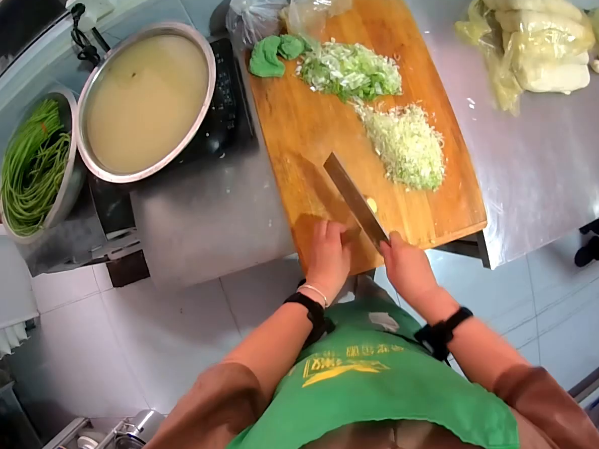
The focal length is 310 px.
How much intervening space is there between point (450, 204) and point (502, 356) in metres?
0.384

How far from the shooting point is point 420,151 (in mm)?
594

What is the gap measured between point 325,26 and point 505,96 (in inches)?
19.46

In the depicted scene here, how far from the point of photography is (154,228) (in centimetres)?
68.9

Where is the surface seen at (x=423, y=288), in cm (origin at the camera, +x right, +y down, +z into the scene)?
(19.1, 10.0, 44.6)

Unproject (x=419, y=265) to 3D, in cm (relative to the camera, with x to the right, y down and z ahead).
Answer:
(19.0, 6.6, 46.6)

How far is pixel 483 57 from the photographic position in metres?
0.644

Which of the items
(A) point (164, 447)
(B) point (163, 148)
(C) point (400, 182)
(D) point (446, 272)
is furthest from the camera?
(D) point (446, 272)

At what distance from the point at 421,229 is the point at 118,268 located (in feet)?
4.942

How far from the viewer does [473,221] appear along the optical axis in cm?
61.5

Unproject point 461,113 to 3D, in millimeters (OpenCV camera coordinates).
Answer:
(395, -287, 667)

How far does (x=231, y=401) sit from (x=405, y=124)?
0.589 metres

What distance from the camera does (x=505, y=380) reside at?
0.983ft

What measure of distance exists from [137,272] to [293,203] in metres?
1.208

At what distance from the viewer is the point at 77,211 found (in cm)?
63.0

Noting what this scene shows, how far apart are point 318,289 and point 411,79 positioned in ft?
1.669

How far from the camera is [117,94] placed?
1.751 ft

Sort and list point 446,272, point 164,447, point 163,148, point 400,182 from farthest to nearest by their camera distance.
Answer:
1. point 446,272
2. point 400,182
3. point 163,148
4. point 164,447

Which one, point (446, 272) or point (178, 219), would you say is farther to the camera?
point (446, 272)

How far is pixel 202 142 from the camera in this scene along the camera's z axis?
0.635 m

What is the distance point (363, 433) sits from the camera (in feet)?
0.600

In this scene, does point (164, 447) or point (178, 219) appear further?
point (178, 219)
